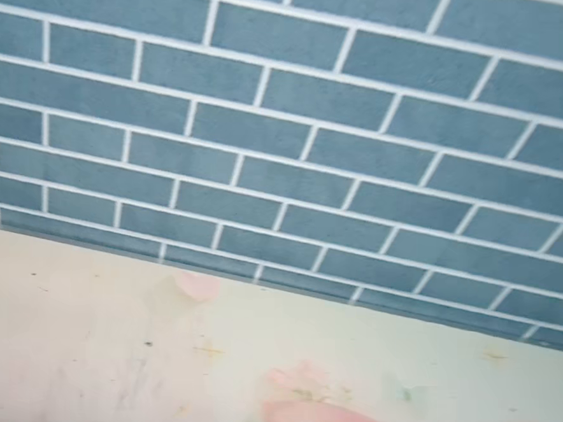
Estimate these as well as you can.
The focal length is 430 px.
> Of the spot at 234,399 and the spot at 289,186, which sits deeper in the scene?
The spot at 289,186.
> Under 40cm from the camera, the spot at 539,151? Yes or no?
No.
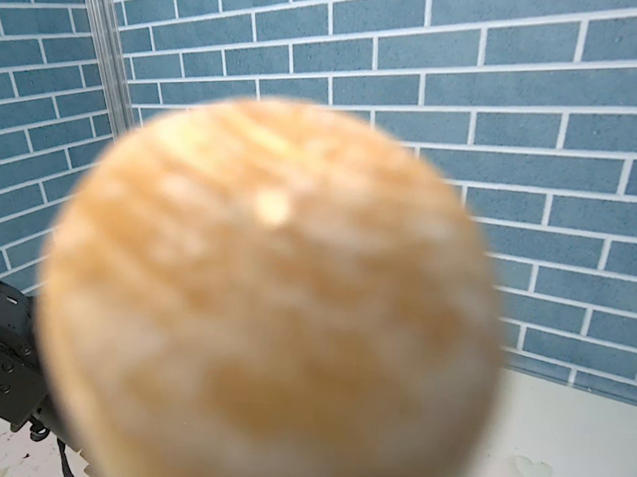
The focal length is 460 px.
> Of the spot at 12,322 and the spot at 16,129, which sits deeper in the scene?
The spot at 16,129.
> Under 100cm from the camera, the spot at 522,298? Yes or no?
Yes.
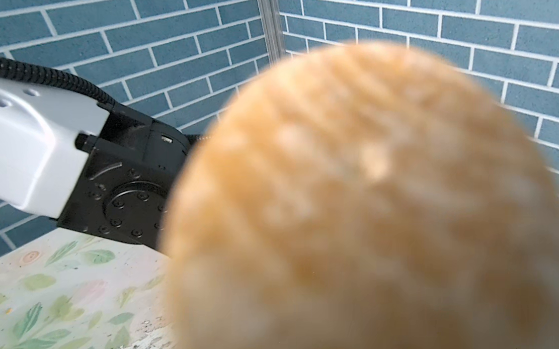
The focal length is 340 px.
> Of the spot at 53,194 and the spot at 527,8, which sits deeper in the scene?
The spot at 527,8.
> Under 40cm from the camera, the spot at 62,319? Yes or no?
No.
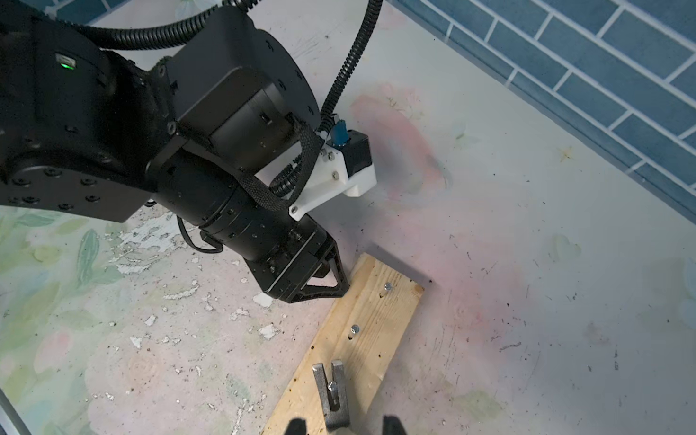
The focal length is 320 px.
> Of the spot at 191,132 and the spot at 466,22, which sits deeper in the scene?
The spot at 466,22.
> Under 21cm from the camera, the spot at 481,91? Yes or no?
No.
